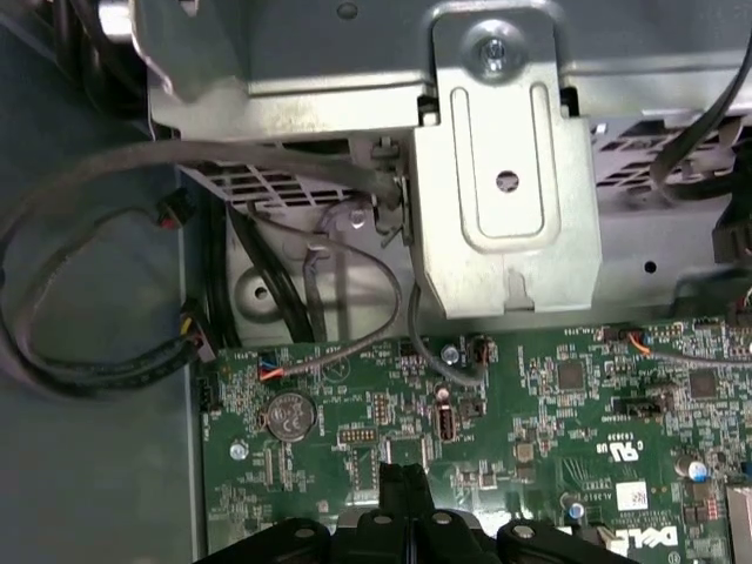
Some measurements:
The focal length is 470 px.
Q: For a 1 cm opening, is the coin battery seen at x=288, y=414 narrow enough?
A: nope
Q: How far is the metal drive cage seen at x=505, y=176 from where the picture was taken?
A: It's roughly 13 cm from the lens.
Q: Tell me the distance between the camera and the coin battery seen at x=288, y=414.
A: I'd estimate 20 cm.
